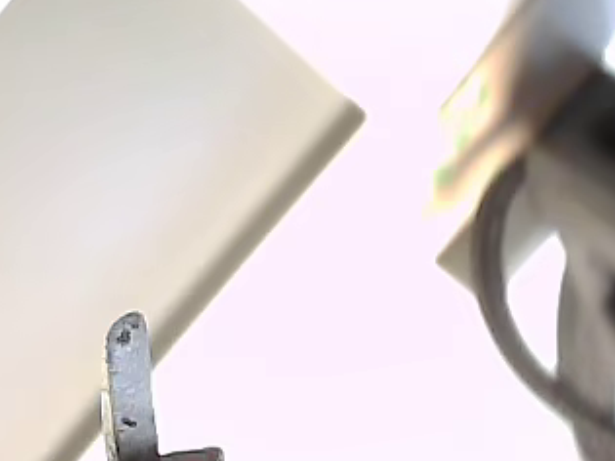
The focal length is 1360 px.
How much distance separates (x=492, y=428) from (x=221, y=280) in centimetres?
12.9

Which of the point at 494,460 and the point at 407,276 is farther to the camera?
the point at 494,460

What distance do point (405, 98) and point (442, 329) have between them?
0.073 meters

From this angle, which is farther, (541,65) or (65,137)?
(541,65)

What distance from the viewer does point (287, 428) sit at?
0.277 meters

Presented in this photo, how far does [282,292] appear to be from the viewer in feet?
0.811

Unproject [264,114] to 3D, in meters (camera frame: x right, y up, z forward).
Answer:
(-0.007, 0.019, 0.217)

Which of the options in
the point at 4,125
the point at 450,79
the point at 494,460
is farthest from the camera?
the point at 494,460

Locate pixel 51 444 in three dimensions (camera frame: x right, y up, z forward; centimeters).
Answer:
(-4.5, -3.8, 23.1)

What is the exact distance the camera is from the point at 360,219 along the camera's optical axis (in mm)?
248

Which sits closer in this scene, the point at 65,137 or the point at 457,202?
the point at 65,137

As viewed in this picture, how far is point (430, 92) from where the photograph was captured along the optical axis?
9.38 inches

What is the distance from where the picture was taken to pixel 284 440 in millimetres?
278

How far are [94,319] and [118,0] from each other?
6.0 cm

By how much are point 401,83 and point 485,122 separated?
0.089ft

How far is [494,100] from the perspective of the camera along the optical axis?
0.250m

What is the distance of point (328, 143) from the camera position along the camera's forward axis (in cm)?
23.1

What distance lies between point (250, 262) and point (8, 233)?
53 mm

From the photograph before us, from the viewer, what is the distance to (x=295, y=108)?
0.723 feet

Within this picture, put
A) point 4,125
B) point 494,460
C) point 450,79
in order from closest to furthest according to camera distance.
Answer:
1. point 4,125
2. point 450,79
3. point 494,460

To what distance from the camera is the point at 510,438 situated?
0.351 metres

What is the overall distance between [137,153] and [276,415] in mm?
85

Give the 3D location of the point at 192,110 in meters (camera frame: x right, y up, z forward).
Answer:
(-0.018, 0.018, 0.206)
